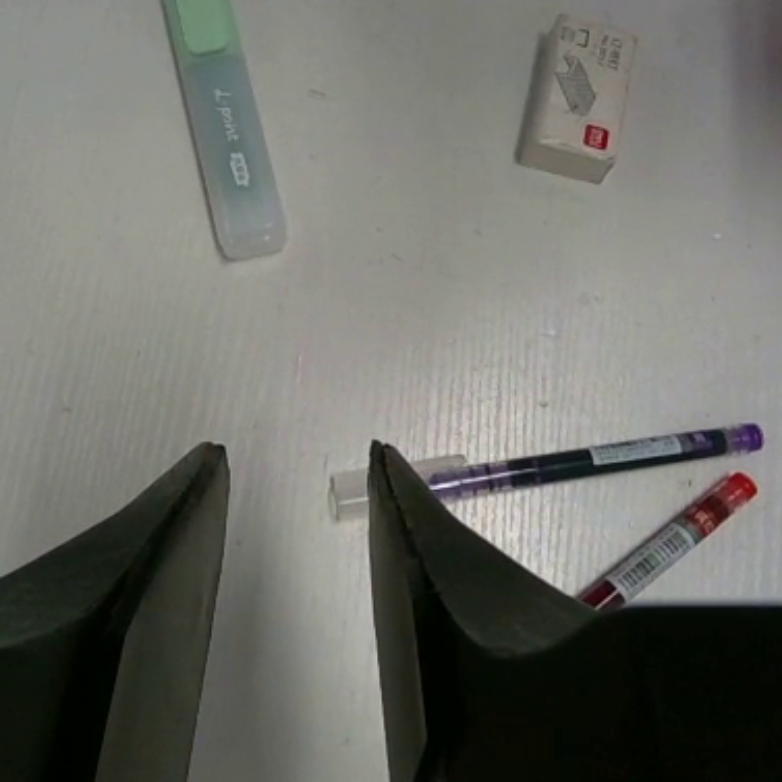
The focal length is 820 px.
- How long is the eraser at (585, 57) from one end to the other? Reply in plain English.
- The span of the eraser at (585, 57) along its longest direction is 5.7 centimeters.
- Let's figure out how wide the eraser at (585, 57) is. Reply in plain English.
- The estimated width of the eraser at (585, 57) is 3.3 centimeters.
